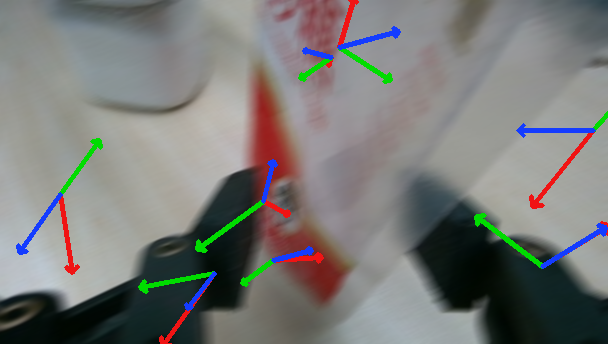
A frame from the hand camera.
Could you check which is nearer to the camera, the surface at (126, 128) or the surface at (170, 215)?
The surface at (170, 215).
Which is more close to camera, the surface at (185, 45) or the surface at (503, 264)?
The surface at (503, 264).
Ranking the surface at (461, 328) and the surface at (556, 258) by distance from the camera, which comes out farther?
The surface at (461, 328).
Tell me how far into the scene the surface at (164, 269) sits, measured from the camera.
Around 6.1 centimeters.
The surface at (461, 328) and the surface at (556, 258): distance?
Around 9.6 centimeters.
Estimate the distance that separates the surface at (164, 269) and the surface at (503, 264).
Around 6.8 centimeters.
